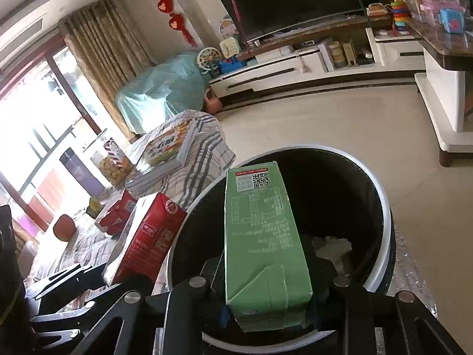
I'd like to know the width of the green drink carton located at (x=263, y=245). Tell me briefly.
About 3.2 cm.
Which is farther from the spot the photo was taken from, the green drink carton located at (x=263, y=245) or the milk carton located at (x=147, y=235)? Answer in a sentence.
That would be the milk carton.
